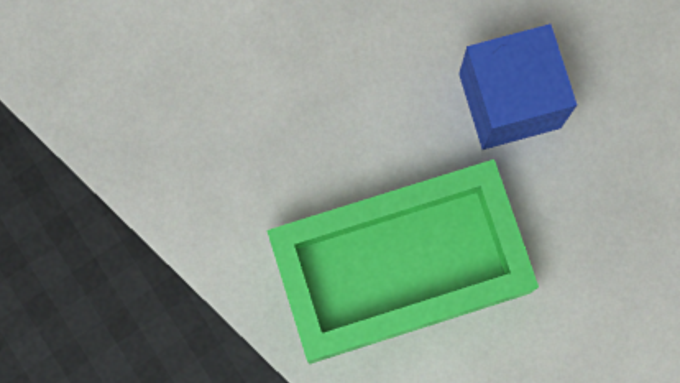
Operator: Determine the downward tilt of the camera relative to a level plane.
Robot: 78°
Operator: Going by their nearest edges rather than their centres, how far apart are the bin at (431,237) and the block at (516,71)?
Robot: 0.8 cm
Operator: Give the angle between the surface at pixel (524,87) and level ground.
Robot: 0°
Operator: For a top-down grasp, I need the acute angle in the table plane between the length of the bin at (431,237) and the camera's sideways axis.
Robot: 18°
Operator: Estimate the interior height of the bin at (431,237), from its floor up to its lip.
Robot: 1.1 cm
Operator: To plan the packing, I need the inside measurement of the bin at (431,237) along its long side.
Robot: 6.2 cm
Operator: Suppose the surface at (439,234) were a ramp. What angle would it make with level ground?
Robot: 0°
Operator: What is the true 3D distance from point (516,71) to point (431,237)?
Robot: 5.9 cm
